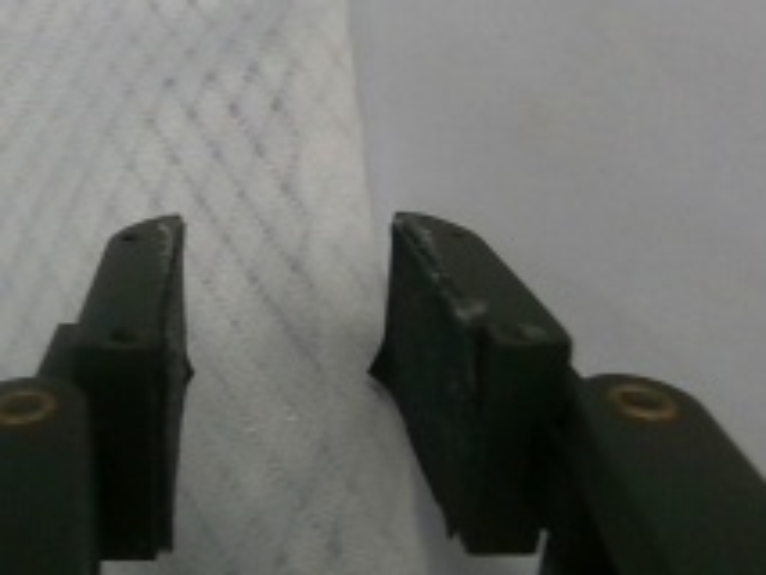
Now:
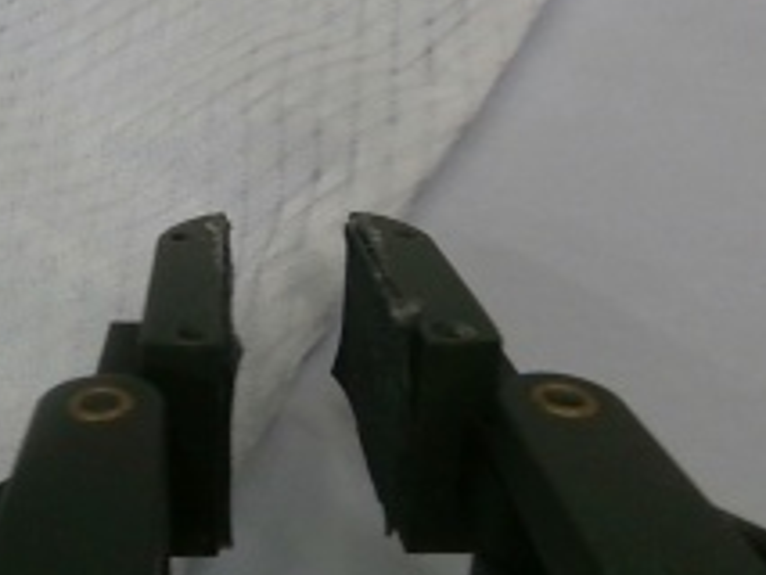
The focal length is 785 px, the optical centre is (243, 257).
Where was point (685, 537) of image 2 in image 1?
on the gripper
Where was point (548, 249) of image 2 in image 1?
out of view
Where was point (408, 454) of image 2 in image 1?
on the gripper
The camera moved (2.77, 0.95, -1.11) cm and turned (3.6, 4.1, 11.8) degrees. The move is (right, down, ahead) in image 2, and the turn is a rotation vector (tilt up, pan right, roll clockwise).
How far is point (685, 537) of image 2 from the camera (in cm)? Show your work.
Same point in image 1: it moves with the camera, so can't triangulate
Estimated depth ≈ 5.4 cm
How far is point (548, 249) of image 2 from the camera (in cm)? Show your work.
Same point in image 1: out of view, so can't triangulate
Estimated depth ≈ 12.5 cm
